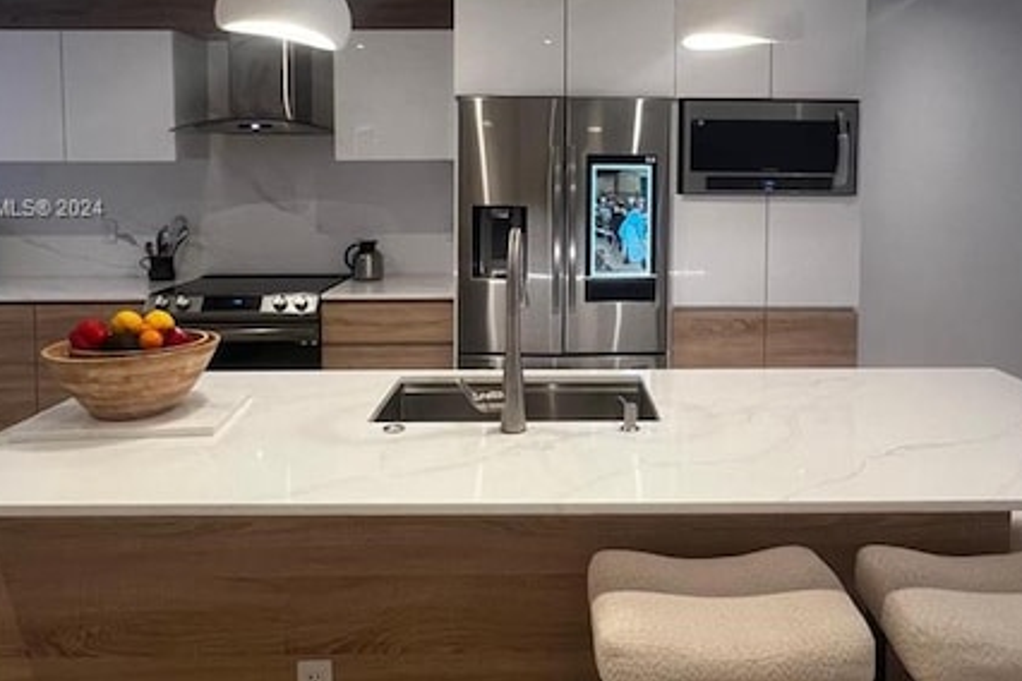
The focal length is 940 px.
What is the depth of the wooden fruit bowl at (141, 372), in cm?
199.7
